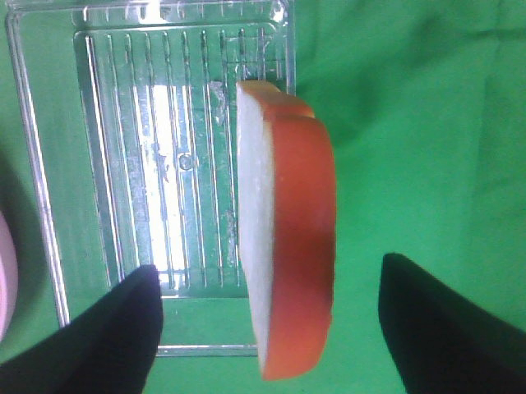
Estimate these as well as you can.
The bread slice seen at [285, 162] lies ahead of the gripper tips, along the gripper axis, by 16 mm.
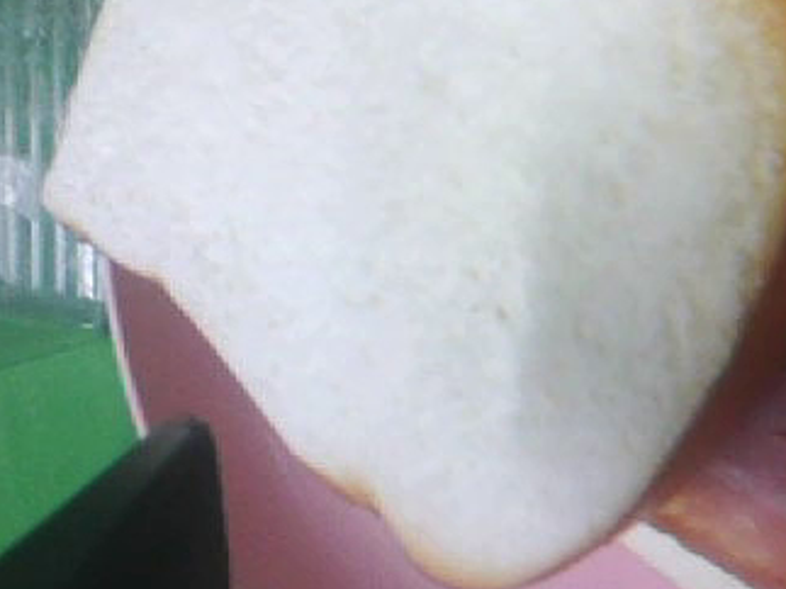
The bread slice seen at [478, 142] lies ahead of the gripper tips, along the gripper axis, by 54 mm.
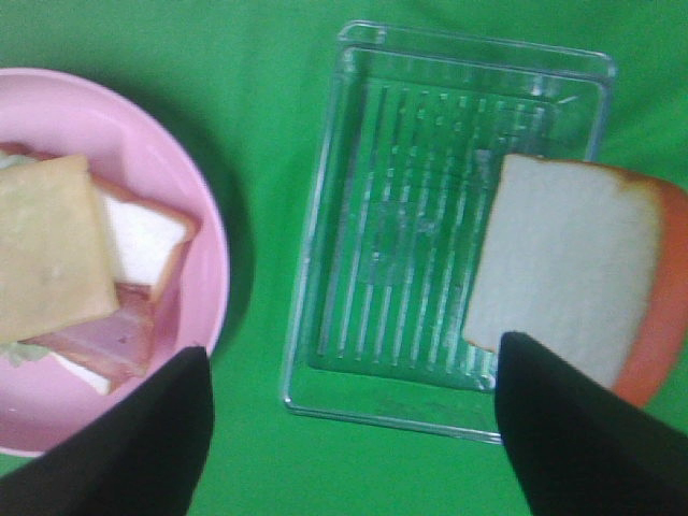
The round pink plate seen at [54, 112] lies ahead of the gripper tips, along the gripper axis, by 210 mm.
